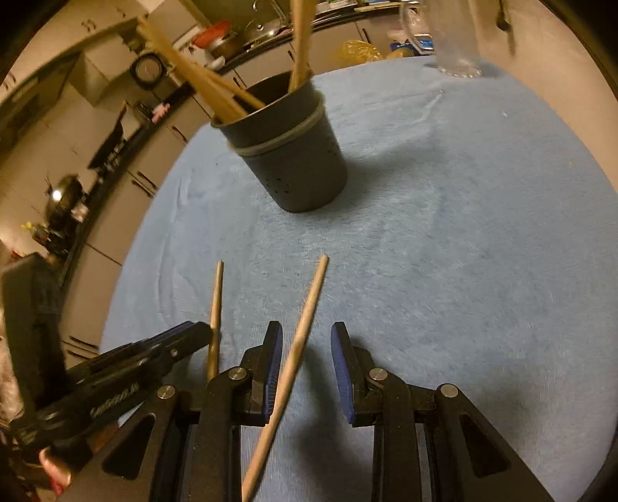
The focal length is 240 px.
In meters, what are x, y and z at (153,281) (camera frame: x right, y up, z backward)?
(-0.193, -0.019, -0.259)

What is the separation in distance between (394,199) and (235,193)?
7.01 inches

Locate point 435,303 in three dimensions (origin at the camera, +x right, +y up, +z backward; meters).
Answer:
(0.078, -0.022, -0.124)

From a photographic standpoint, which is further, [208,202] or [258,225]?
[208,202]

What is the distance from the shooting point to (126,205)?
80.8 cm

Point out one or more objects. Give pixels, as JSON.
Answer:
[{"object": "clear glass jug", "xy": [456, 43]}]

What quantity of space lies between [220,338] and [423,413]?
0.159 meters

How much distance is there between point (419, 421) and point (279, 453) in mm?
103

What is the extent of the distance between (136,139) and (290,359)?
1.477 meters

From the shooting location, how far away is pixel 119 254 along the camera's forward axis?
2.535ft

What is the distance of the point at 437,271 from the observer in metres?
0.132

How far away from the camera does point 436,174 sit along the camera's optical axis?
162 millimetres

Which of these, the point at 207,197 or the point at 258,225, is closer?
the point at 258,225

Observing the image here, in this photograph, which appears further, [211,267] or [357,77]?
[357,77]

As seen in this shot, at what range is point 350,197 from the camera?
0.614ft

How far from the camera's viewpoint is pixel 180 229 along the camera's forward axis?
0.282 m

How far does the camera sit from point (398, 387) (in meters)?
0.070

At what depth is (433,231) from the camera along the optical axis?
0.144 metres
